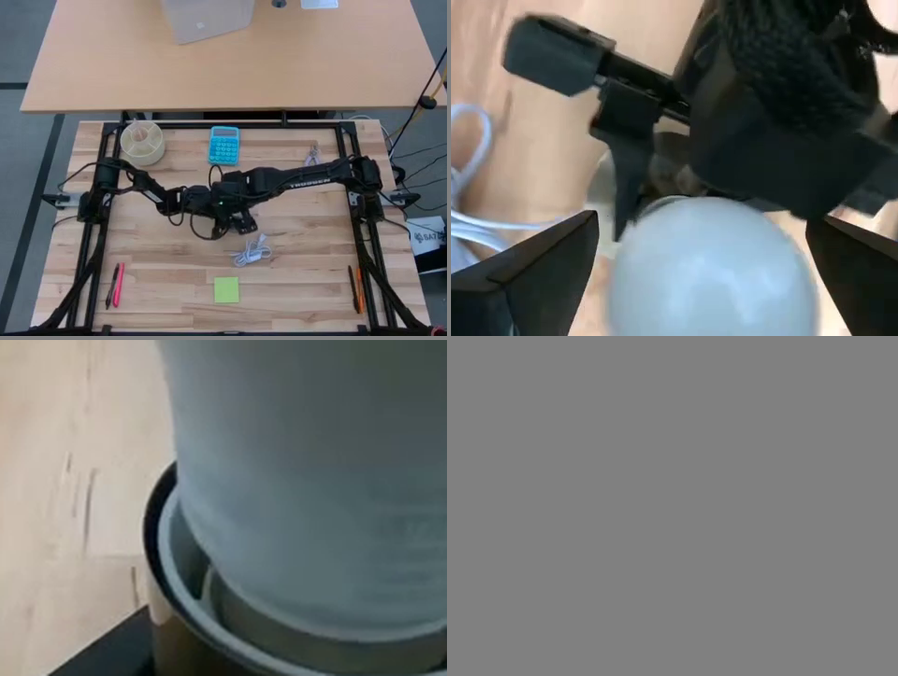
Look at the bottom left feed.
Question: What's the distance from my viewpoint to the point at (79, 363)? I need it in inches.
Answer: Roughly 10 inches from the viewpoint.

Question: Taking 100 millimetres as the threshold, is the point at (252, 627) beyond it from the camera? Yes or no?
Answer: No.

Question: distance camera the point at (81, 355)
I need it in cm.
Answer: I'd say 26 centimetres.

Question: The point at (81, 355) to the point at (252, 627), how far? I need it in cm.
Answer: ~22 centimetres

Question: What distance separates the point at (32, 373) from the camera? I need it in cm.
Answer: Looks like 25 centimetres.

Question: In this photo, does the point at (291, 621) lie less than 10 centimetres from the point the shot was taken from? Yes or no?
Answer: Yes.

